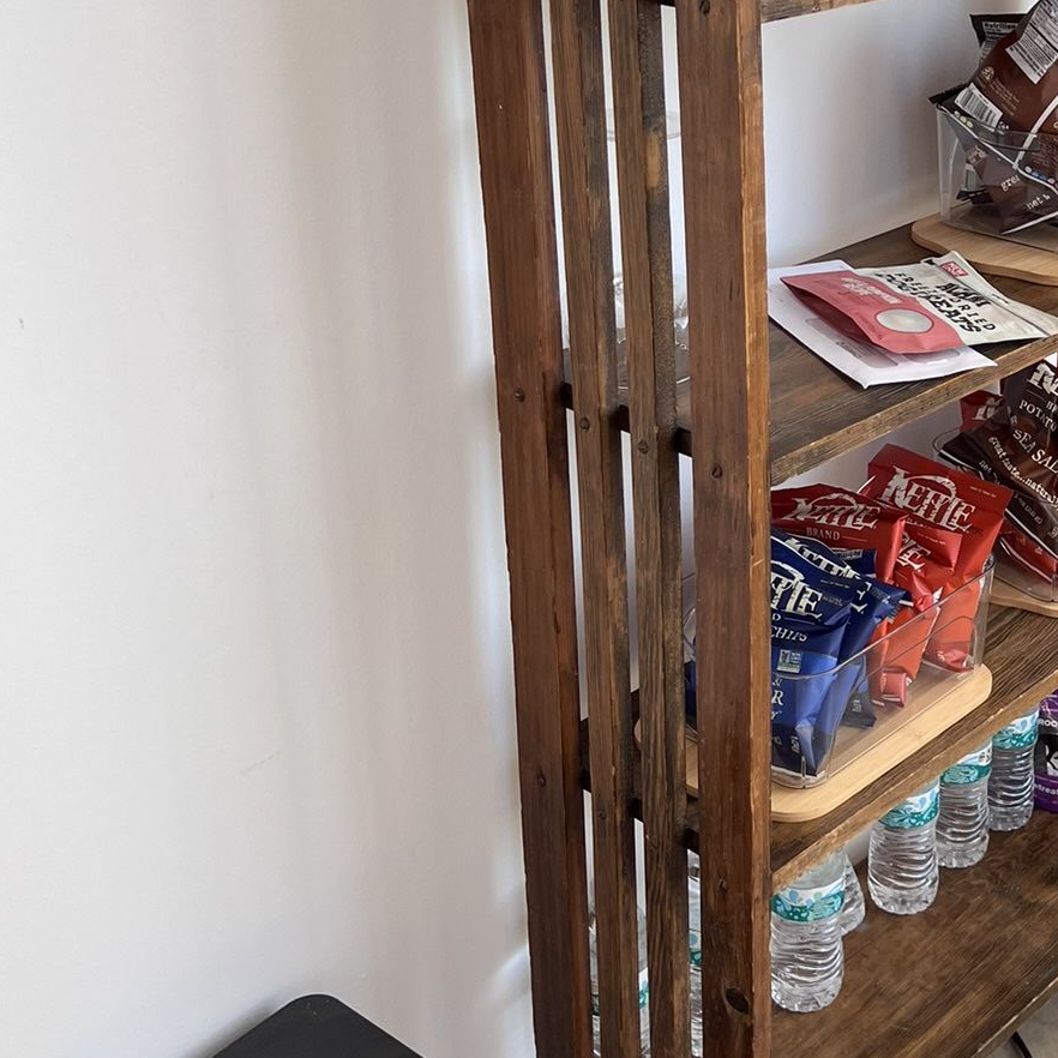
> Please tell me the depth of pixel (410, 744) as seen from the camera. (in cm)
194.2 centimeters
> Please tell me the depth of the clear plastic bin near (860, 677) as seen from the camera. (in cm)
199.3 centimeters
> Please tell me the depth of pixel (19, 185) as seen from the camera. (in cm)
159.2 centimeters
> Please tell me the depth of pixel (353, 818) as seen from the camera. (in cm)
191.3 centimeters
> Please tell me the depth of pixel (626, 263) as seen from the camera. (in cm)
175.1 centimeters
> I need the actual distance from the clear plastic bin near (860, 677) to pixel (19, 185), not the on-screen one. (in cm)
76.8 centimeters
